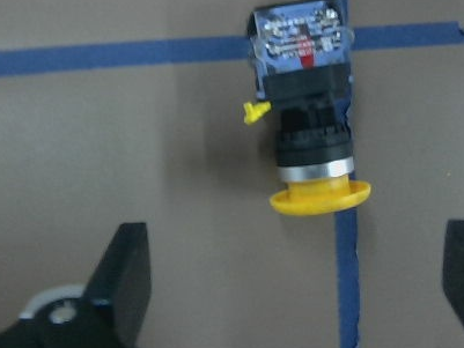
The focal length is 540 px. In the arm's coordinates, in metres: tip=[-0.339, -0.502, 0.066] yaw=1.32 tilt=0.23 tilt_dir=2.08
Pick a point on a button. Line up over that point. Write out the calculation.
Button: at (306, 119)
Spot straight below the gripper: (260, 197)
Offset right in the picture ≈ 0.013 m
Offset up in the picture ≈ 0.034 m
Picture right, in the arm's axes = (cos(yaw), sin(yaw)) = (cos(1.32), sin(1.32)) = (0.248, 0.969)
Picture up, in the arm's axes = (-sin(yaw), cos(yaw)) = (-0.969, 0.248)
Move = offset right × picture right + offset up × picture up = 0.013 × (0.248, 0.969) + 0.034 × (-0.969, 0.248) = (-0.030, 0.021) m
Goal = tip + move = (-0.339, -0.502) + (-0.030, 0.021) = (-0.369, -0.481) m
Distance to move = √((-0.030)² + 0.021²) = 0.037 m
Lined up before the move (within 0.02 m)? 0.037 ≥ 0.02, so no
